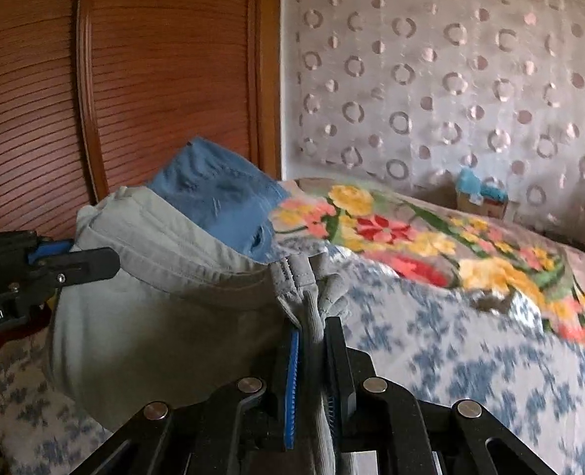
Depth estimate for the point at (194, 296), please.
0.15 meters.
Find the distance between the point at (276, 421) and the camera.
0.06 meters.
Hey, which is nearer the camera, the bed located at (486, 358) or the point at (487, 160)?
The bed located at (486, 358).
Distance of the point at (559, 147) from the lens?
1.19 meters.
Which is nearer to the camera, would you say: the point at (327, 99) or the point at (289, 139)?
The point at (327, 99).
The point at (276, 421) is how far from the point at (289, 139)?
2.22 meters.
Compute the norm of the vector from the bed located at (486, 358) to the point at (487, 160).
1.64 meters.
